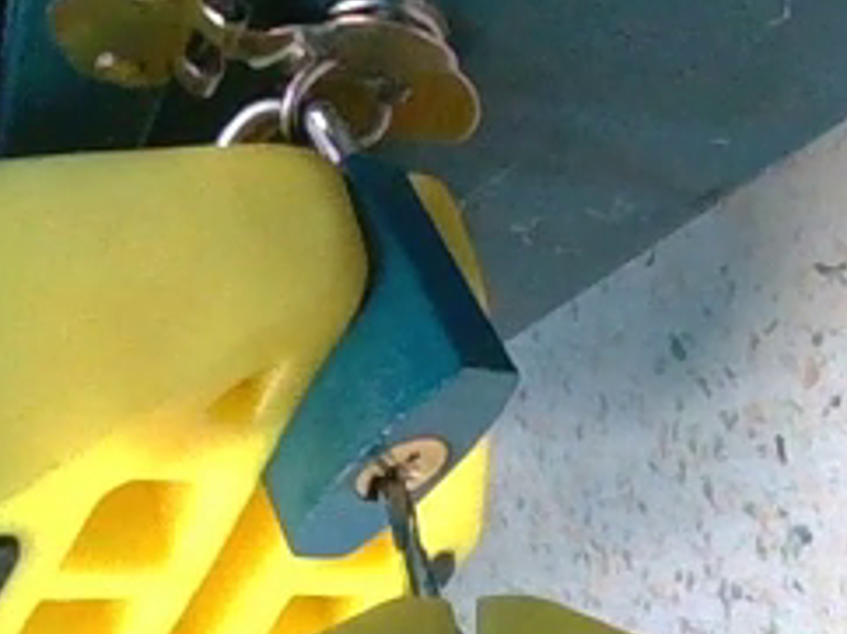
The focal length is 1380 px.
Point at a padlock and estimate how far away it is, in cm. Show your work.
Pixel: (421, 380)
Opposite edges: (368, 540), (430, 216)
Size in pixels = √((430 - 368)² + (540 - 216)²) = 330 px
Actual size ≈ 2.7 cm
Depth = focal length × actual size / size in pixels = 1380 × 2.7 / 330 = 11.3 cm
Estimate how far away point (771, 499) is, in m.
0.18
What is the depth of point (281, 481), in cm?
11.2
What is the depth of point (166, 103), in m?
0.13
